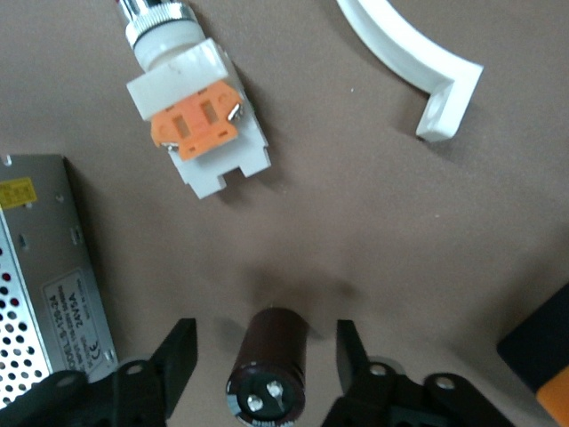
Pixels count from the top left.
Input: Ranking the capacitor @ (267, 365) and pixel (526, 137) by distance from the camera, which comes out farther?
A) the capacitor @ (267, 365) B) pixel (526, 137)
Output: B)
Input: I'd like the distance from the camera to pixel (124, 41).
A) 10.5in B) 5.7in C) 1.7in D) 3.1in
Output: B)
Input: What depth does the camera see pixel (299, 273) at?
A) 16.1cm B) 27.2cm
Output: A)
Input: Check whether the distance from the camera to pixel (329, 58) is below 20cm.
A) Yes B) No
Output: A)
